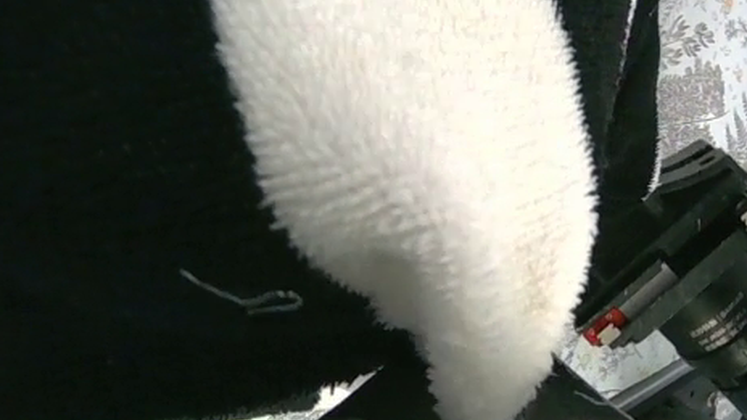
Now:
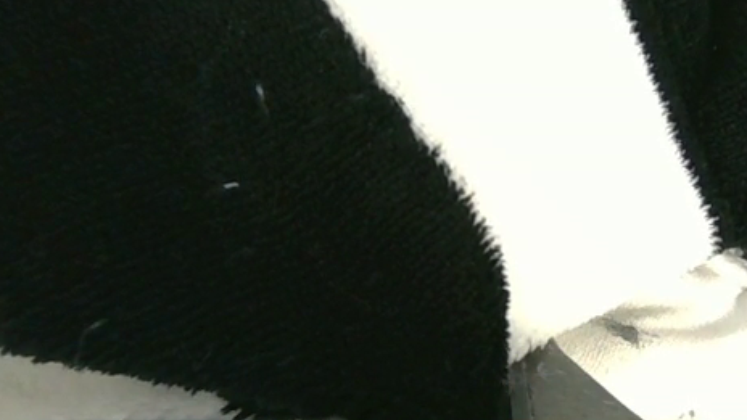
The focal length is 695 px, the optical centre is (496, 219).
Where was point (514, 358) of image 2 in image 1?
moved
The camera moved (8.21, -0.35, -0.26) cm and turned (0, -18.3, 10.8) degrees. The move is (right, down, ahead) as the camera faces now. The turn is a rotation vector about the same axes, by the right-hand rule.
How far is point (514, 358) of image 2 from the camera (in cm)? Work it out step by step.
Match in image 1: it moved, so can't triangulate
Depth ~ 10.3 cm
